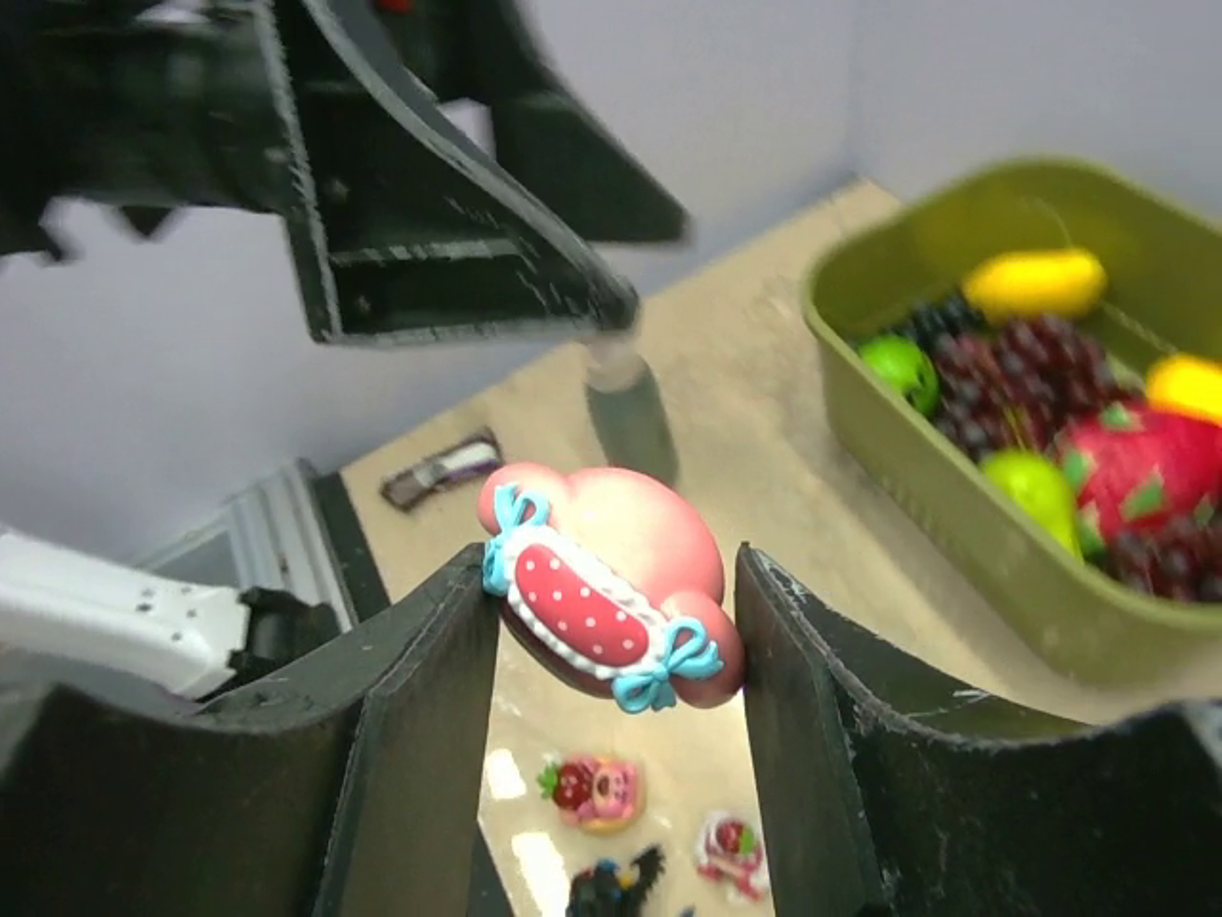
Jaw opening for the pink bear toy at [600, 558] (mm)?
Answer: Approx. 38 mm.
